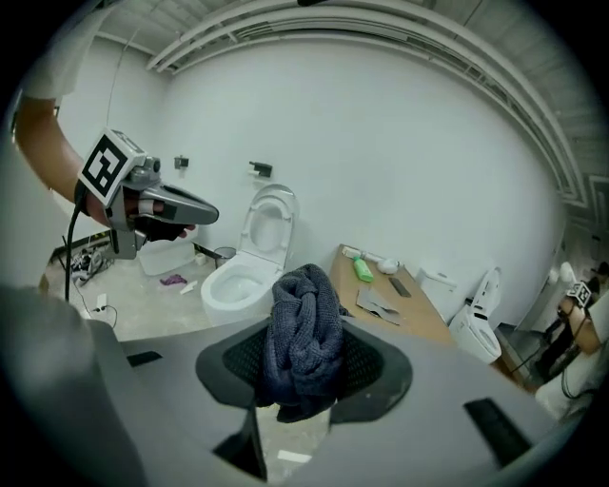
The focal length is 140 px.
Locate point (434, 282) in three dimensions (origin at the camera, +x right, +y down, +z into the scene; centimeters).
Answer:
(93.4, 28.3, 82.3)

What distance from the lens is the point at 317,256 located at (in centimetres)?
118.0

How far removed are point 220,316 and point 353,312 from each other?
0.58m

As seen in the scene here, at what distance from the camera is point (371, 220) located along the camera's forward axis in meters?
1.00

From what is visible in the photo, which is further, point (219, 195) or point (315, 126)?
point (219, 195)

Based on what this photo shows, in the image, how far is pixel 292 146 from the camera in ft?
3.16

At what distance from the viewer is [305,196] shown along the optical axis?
1058mm

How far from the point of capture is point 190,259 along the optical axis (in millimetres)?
1298

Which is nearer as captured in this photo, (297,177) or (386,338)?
(386,338)

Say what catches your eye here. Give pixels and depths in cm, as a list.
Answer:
- dark knitted cloth (304, 329): 8.3 cm

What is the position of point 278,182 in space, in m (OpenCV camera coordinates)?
(-0.222, -0.492, 1.071)

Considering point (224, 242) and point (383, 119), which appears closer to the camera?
point (383, 119)

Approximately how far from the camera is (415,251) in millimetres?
971

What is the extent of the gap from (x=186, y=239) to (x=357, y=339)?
1618 millimetres

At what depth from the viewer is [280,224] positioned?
0.95 m

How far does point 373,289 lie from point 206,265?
154.3cm

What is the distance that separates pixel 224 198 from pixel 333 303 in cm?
145.1

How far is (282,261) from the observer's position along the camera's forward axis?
94.4 centimetres
